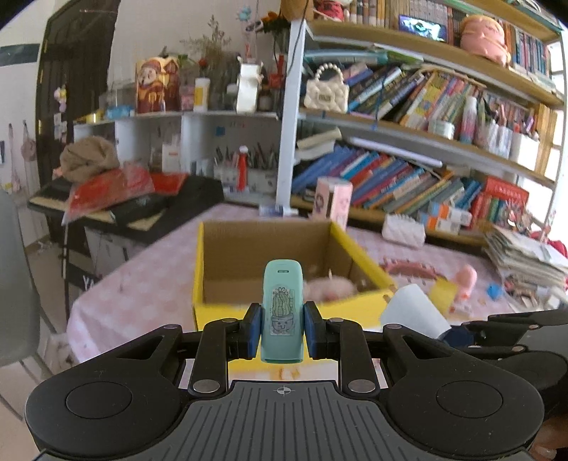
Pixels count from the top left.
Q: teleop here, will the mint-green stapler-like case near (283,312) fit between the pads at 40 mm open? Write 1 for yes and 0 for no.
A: 1
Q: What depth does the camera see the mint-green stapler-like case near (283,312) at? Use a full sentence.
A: The mint-green stapler-like case near (283,312) lies at roughly 125 mm from the camera.
